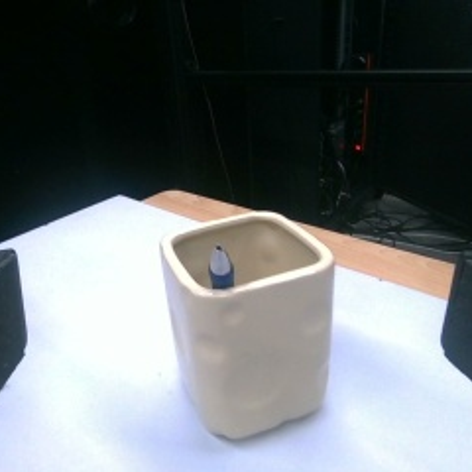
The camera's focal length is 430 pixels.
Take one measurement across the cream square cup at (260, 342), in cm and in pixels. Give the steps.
Actual size ~ 12.6 cm
Edge pixels: (240, 216), (274, 426)
Size in pixels = sqrt((274 - 240)**2 + (426 - 216)**2) = 213 px
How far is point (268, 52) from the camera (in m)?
1.416
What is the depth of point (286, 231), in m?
0.260
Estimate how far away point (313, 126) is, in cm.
150.9
